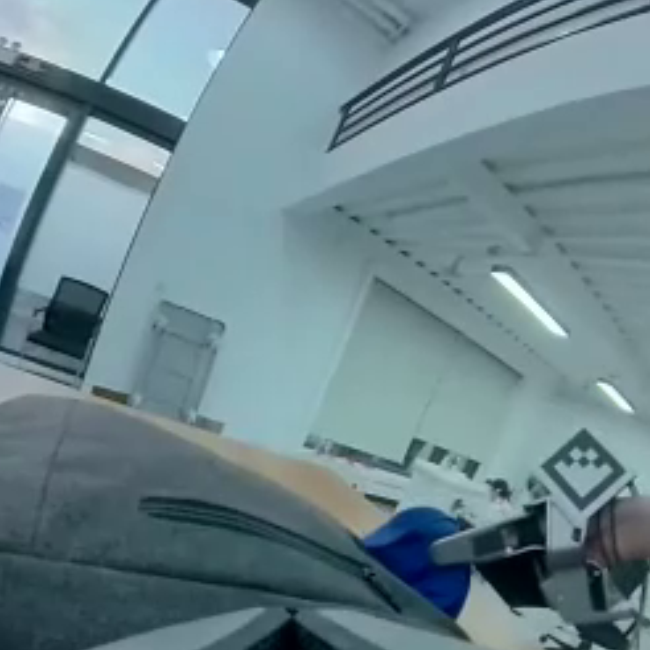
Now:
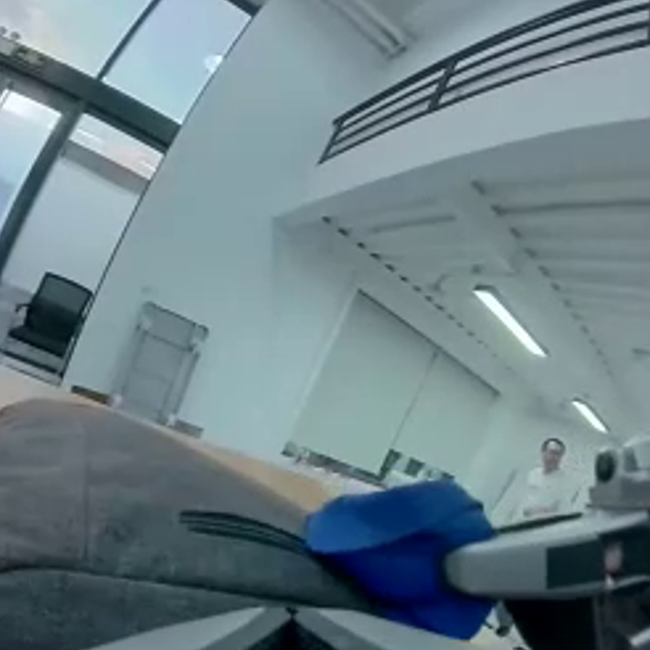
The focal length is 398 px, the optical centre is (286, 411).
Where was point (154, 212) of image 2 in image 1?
[165, 211]
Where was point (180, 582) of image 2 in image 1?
[130, 568]
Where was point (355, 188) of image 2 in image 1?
[364, 174]
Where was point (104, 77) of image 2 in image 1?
[107, 80]
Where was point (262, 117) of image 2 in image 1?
[268, 109]
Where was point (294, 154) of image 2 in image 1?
[302, 144]
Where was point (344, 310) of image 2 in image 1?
[361, 298]
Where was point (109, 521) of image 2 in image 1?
[64, 507]
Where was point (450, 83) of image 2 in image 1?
[454, 62]
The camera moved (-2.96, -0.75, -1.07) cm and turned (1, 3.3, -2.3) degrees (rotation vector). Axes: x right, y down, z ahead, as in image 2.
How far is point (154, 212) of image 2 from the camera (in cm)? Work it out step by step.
Same point in image 1: (165, 211)
Lens distortion: too large to triangulate
Depth ≈ 336.9 cm
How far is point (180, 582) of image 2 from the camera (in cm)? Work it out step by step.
Same point in image 1: (130, 568)
Lens distortion: too large to triangulate
Depth ≈ 15.5 cm
